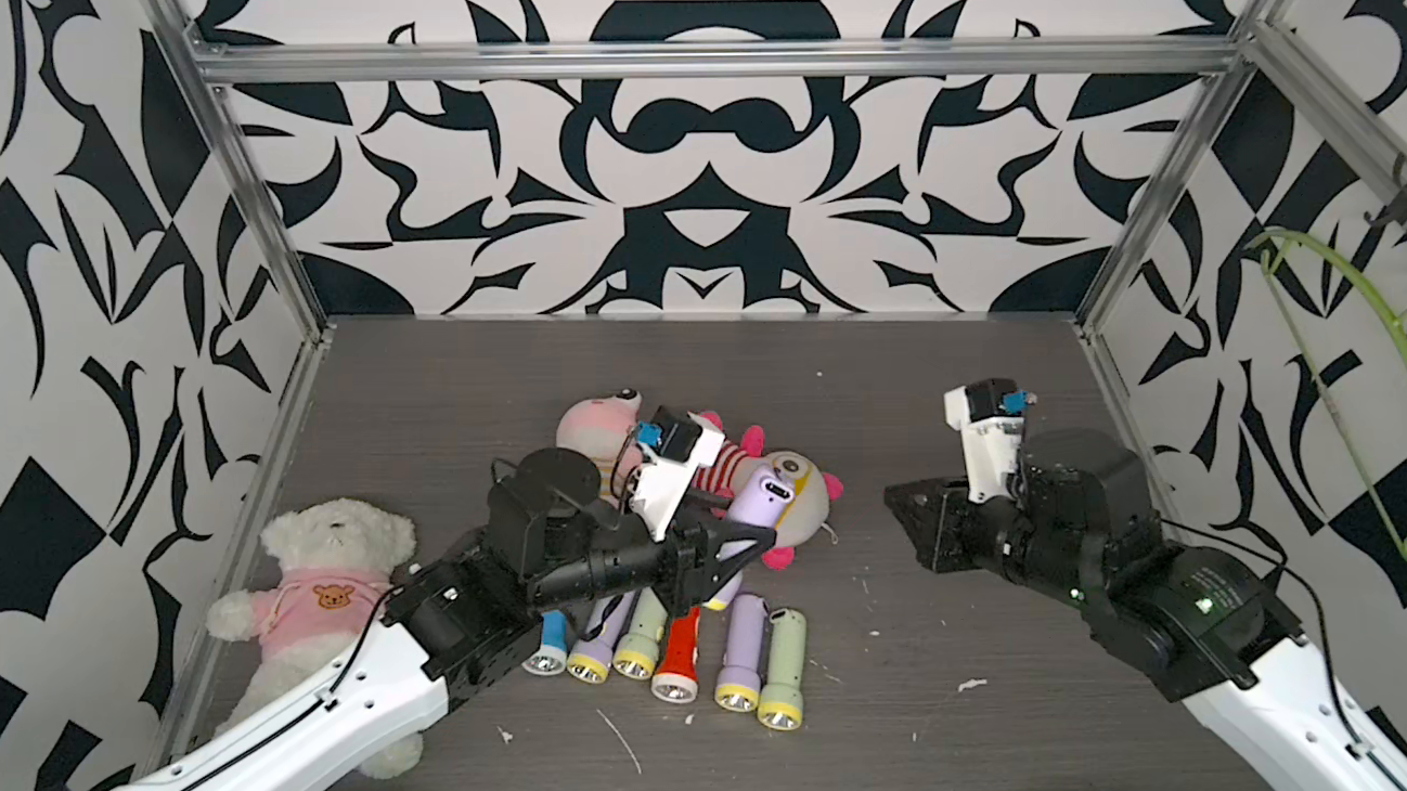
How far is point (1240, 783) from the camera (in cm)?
47.0
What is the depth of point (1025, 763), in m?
0.833
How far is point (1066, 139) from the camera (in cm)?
105.1
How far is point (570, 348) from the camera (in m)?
1.236
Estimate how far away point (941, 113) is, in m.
1.018
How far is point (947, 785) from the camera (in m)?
0.827
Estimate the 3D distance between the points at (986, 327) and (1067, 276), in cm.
13.3
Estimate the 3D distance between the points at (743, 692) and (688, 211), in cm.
63.7
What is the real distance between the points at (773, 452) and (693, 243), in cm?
34.8
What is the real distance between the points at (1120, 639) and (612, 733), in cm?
53.2
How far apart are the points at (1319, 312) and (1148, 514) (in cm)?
52.8
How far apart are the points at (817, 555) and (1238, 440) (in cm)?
51.2
